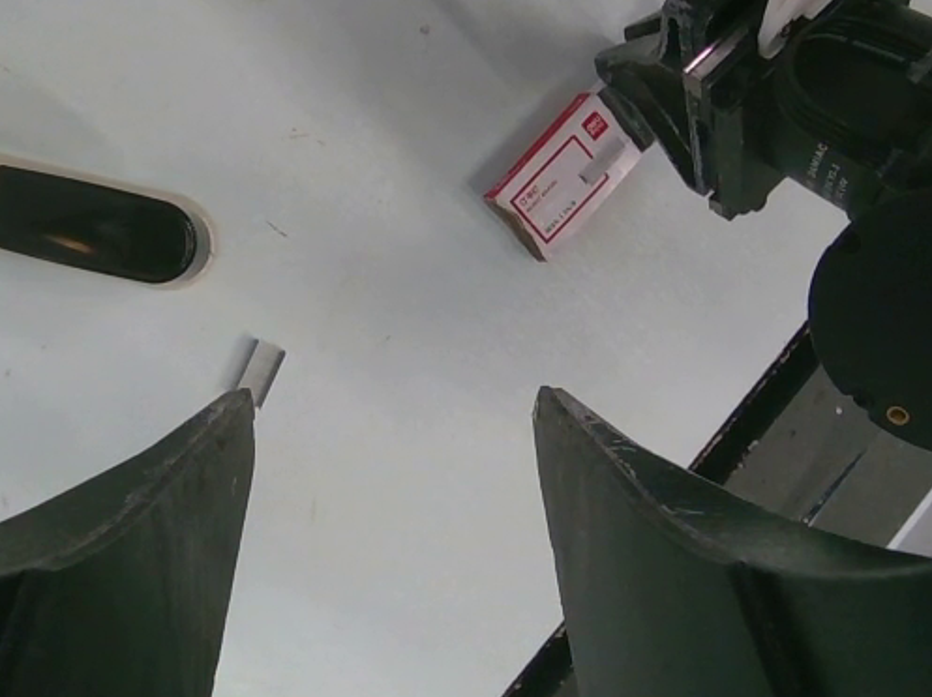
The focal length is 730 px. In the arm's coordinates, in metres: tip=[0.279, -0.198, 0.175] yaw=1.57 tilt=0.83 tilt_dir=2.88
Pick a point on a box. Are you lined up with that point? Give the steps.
Box: at (571, 171)
Where the gripper would land if it went straight down: (293, 336)
Error right in the image ≈ 0.120 m
Error up in the image ≈ 0.069 m
Image right, in the arm's axes = (cos(yaw), sin(yaw)) = (cos(1.57), sin(1.57)) = (0.001, 1.000)
Image up, in the arm's axes = (-sin(yaw), cos(yaw)) = (-1.000, 0.001)
Move = error right × image right + error up × image up = 0.120 × (0.001, 1.000) + 0.069 × (-1.000, 0.001) = (-0.069, 0.120) m
Target = tip + move = (0.279, -0.198) + (-0.069, 0.120) = (0.210, -0.078) m
Distance to move = √((-0.069)² + 0.120²) = 0.138 m
Lined up (within 0.02 m)? 0.138 ≥ 0.02, so no
